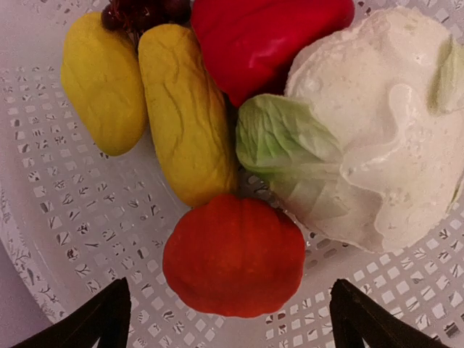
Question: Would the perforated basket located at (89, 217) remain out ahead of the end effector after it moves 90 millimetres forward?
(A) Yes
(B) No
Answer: (B)

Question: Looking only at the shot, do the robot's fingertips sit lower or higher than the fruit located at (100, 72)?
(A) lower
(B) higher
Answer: (A)

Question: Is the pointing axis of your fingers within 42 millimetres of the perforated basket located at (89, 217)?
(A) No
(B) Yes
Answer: (A)

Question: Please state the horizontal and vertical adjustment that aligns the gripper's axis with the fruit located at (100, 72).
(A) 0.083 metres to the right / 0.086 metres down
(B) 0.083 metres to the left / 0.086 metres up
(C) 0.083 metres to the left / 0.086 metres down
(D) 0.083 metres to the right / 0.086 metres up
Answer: (B)

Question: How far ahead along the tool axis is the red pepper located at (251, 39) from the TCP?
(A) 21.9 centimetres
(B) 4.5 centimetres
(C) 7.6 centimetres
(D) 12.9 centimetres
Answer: (B)

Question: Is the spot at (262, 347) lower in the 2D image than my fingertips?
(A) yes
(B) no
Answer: (A)

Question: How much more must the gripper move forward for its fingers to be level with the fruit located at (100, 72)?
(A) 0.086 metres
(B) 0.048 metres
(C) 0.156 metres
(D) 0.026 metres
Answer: (A)

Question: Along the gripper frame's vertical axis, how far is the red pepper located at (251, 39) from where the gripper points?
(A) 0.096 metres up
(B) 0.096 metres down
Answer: (A)

